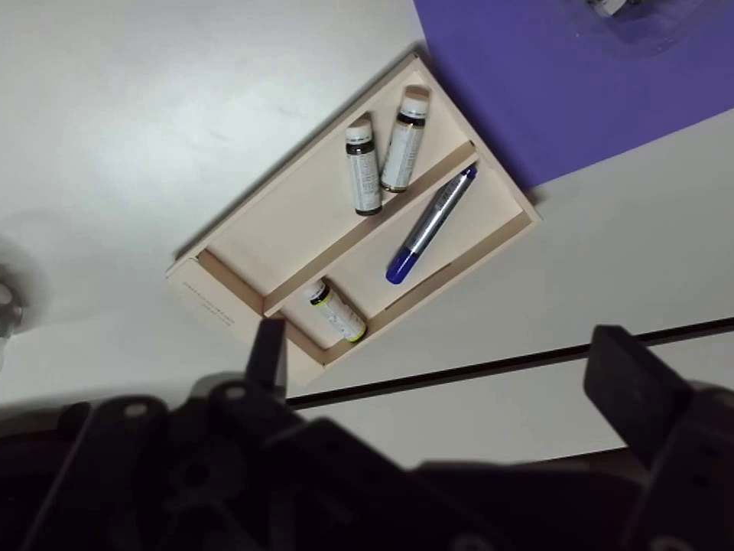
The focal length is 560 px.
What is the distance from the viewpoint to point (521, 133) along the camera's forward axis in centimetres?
47.8

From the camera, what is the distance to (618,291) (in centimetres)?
57.3

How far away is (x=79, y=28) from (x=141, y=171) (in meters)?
0.12

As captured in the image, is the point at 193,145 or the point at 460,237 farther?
the point at 460,237

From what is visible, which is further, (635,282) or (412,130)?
(635,282)

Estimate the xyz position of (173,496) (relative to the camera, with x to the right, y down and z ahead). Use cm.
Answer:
(-3.9, 4.4, 11.1)

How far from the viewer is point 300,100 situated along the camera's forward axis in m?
0.45

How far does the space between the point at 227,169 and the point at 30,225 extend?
188 millimetres

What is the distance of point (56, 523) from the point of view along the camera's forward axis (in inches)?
3.06

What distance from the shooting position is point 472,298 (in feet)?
1.85

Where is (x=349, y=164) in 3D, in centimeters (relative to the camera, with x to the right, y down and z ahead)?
(-1.5, -9.1, 46.2)

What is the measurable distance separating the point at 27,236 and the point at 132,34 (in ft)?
0.69

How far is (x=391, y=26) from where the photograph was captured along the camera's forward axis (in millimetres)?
429

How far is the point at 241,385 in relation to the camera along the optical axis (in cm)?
11.6

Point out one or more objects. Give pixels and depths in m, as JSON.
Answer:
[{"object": "marker", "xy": [431, 224], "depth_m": 0.493}, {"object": "tray", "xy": [275, 239], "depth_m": 0.509}]

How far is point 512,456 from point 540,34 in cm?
47.8

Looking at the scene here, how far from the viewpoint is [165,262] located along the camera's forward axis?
0.52 metres

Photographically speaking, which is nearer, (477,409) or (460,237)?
(460,237)
